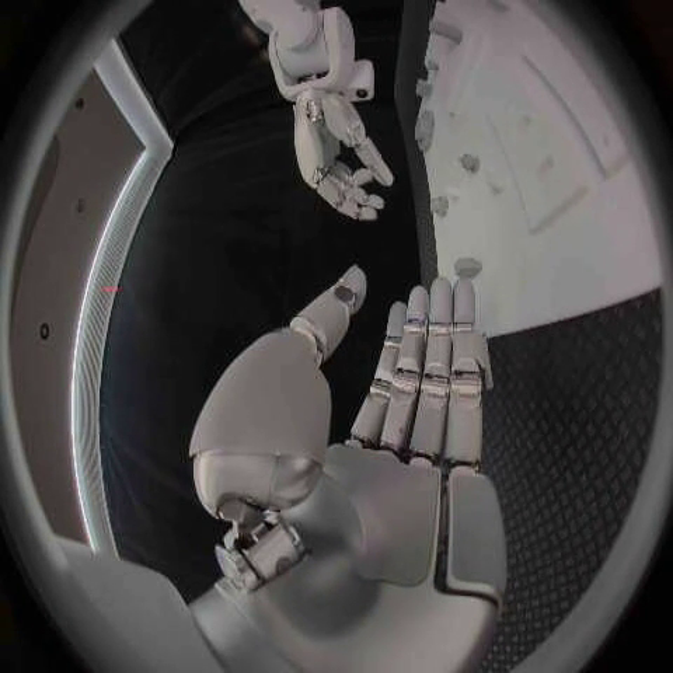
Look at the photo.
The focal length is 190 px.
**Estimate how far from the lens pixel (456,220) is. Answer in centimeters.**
Approximately 19.1 centimeters.

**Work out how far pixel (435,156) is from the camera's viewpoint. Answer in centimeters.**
Close to 22.8 centimeters.

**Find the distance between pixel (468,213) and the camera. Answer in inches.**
The camera is 6.5 inches from pixel (468,213).

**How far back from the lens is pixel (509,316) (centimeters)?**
Depth: 11.6 centimeters.

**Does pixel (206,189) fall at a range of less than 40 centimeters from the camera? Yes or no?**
No

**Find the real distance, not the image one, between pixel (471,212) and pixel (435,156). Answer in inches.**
Roughly 5.6 inches in a straight line.

